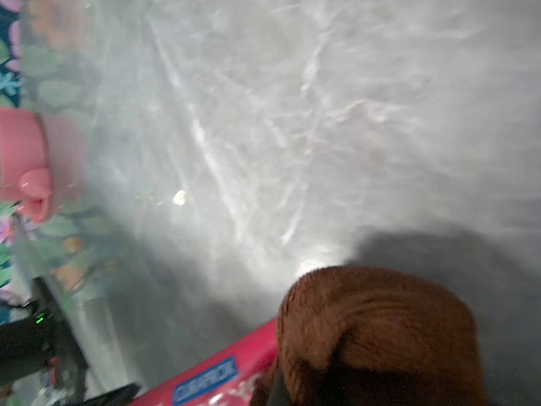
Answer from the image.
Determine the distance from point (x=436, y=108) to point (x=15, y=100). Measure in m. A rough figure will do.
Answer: ~0.68 m
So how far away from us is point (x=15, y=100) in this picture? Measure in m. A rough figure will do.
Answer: Roughly 0.51 m from the viewpoint.
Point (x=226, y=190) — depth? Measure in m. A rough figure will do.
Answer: It's roughly 0.13 m from the lens.
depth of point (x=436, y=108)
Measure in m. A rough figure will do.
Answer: Point (x=436, y=108) sits about 0.07 m away.
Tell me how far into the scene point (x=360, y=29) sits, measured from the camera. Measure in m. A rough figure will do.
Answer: Approximately 0.08 m.
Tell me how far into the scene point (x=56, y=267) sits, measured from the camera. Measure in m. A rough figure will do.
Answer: The depth is 0.34 m.
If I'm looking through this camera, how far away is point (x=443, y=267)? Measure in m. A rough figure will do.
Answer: Somewhere near 0.07 m.
